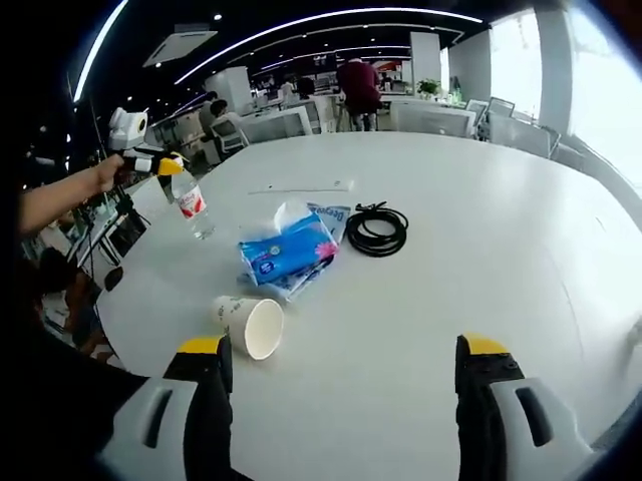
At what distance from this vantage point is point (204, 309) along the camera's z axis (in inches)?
12.07

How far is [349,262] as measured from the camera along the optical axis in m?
0.347

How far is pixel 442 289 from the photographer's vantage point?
0.282 m

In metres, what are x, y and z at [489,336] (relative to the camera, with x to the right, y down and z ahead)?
(0.203, 0.123, 0.213)

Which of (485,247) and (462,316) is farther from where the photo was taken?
(485,247)

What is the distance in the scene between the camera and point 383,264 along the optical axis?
0.334 m

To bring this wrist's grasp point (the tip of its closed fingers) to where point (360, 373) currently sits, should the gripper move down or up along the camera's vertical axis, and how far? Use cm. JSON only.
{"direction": "down", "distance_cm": 9.5}

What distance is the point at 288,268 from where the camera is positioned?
0.303m

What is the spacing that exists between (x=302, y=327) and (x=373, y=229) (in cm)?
21.7

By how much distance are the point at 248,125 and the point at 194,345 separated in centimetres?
132.7

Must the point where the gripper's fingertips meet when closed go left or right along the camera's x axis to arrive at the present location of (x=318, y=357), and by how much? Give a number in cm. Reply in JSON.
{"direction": "left", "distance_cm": 3.5}

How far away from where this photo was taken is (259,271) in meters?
0.283

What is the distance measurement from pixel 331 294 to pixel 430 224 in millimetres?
235

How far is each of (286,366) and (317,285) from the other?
132 millimetres

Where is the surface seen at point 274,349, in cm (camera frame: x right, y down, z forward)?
(-8.3, 13.7, 24.7)

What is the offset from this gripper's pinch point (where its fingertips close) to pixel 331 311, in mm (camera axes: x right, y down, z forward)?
(-20, 36, 157)

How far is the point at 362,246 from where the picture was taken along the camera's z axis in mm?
360

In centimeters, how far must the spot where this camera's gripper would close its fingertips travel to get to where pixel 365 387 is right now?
13.3

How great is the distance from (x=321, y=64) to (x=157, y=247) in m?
4.366

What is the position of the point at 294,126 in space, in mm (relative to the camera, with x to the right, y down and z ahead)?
(-244, -669, 1055)

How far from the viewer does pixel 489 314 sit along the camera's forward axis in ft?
0.774

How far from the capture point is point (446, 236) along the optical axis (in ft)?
1.174

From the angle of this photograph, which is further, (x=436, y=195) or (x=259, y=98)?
(x=259, y=98)

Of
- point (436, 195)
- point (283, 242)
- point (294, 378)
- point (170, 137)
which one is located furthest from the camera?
point (170, 137)

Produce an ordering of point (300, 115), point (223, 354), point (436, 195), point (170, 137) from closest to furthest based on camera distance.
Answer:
point (223, 354) → point (436, 195) → point (300, 115) → point (170, 137)

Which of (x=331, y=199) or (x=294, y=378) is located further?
(x=331, y=199)

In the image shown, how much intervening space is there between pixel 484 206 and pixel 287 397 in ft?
1.740
